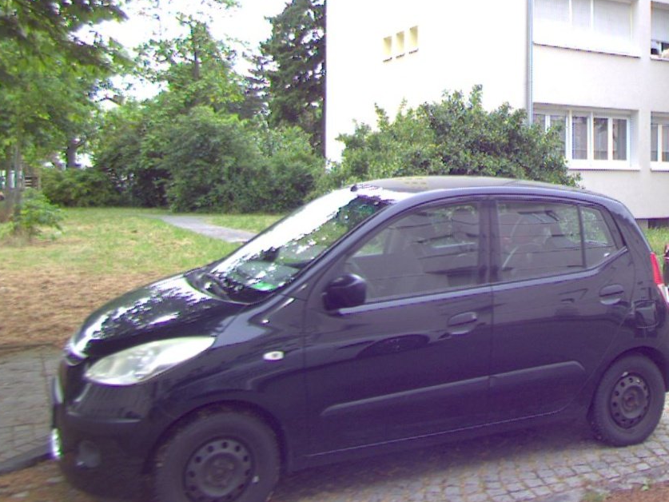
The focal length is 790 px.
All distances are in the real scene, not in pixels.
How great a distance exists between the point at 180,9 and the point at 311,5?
566 inches

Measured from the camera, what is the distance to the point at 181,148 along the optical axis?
35.4 meters

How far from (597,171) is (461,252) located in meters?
14.9

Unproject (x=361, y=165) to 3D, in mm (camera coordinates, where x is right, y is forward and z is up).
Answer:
(630, 17798, 1850)

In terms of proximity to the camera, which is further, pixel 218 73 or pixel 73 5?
pixel 218 73

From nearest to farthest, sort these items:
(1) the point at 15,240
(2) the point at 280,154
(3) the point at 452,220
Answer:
(3) the point at 452,220, (1) the point at 15,240, (2) the point at 280,154

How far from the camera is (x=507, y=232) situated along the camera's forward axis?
525cm

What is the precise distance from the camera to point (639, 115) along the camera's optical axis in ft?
61.2

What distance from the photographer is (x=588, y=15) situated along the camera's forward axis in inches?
717

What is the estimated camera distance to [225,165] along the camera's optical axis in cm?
3281

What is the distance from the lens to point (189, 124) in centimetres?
3343

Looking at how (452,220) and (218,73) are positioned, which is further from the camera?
(218,73)

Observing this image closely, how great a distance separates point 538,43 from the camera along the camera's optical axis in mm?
17364

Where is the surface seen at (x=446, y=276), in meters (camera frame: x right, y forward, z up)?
(0.67, 4.75, -0.15)

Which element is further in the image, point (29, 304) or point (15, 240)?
point (15, 240)

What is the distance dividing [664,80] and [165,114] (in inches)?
818

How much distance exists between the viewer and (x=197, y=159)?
108 feet

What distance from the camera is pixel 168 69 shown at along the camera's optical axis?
38.2 metres

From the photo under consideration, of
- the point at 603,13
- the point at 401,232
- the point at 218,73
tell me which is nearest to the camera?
the point at 401,232

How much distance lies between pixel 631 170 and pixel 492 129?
18.5 ft

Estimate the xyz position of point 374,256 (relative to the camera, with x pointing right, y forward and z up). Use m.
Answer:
(0.27, 5.26, -0.03)

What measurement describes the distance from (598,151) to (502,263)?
14932 millimetres

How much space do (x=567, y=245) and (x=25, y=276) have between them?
720 centimetres
